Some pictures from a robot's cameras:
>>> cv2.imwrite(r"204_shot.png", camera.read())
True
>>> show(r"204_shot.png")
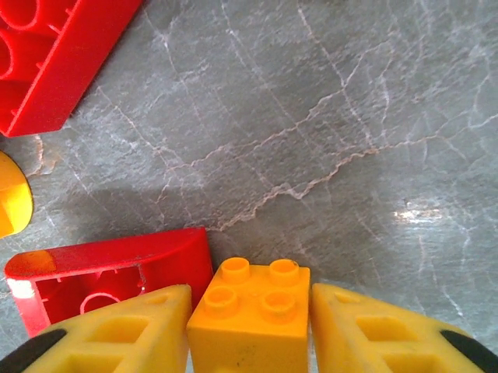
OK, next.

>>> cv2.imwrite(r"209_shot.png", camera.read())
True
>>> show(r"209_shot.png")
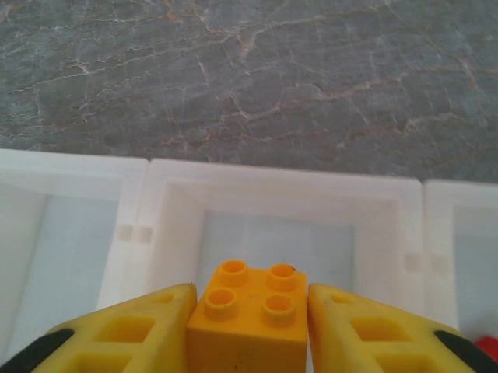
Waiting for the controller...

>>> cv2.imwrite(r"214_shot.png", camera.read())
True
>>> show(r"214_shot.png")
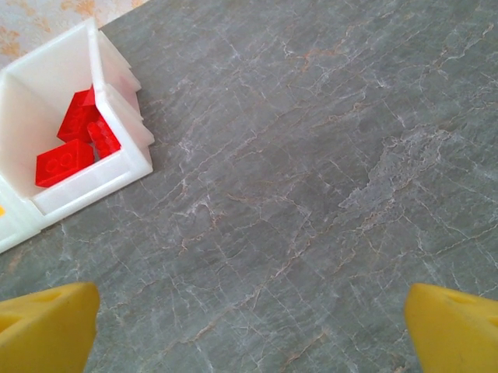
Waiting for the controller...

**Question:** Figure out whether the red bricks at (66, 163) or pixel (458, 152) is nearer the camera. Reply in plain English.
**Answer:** Between pixel (458, 152) and the red bricks at (66, 163), the one that comes first in depth is pixel (458, 152).

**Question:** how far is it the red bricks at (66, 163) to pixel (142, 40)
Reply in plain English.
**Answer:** Taking depth into account, the red bricks at (66, 163) and pixel (142, 40) are 8.6 inches apart.

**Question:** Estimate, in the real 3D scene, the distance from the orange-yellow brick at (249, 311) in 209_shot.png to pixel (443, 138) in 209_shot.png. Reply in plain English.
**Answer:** The distance of the orange-yellow brick at (249, 311) in 209_shot.png from pixel (443, 138) in 209_shot.png is about 7.8 inches.

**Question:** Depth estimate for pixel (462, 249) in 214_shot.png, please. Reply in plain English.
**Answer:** The estimated depth of pixel (462, 249) in 214_shot.png from the camera is 7.3 inches.

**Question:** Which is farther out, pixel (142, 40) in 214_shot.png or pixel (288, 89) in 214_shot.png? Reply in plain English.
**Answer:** When pixel (142, 40) in 214_shot.png and pixel (288, 89) in 214_shot.png are compared by camera distance, the farther is pixel (142, 40) in 214_shot.png.

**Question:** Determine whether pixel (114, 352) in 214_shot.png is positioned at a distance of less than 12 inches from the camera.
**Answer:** yes

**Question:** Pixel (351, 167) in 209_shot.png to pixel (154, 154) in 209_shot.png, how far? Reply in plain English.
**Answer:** Pixel (351, 167) in 209_shot.png and pixel (154, 154) in 209_shot.png sit about 5.7 inches from each other.

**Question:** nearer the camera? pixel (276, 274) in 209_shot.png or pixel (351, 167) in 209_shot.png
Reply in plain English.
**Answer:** Of the two, pixel (276, 274) in 209_shot.png and pixel (351, 167) in 209_shot.png, the one nearest the camera is pixel (276, 274) in 209_shot.png.

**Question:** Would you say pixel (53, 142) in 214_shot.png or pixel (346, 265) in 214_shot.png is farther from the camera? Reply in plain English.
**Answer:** Of pixel (53, 142) in 214_shot.png and pixel (346, 265) in 214_shot.png, the one farther from the camera is pixel (53, 142) in 214_shot.png.

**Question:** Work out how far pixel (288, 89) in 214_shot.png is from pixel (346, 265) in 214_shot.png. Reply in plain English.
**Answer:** Pixel (346, 265) in 214_shot.png lies at a distance from pixel (288, 89) in 214_shot.png of about 6.7 inches.

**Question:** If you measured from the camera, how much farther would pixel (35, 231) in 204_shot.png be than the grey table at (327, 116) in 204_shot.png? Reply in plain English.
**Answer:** The distance from the camera to pixel (35, 231) in 204_shot.png exceeds that to the grey table at (327, 116) in 204_shot.png by 1.4 inches.

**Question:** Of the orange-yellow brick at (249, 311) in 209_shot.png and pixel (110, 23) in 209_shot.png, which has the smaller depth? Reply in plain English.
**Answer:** Of the two, the orange-yellow brick at (249, 311) in 209_shot.png and pixel (110, 23) in 209_shot.png, the one nearest the camera is the orange-yellow brick at (249, 311) in 209_shot.png.

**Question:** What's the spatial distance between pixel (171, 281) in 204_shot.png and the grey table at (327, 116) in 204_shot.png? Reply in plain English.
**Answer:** The estimated distance from the grey table at (327, 116) in 204_shot.png to pixel (171, 281) in 204_shot.png is 2.6 inches.

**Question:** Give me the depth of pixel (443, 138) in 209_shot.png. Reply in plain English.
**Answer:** Looking through the camera, pixel (443, 138) in 209_shot.png is about 8.3 inches away.

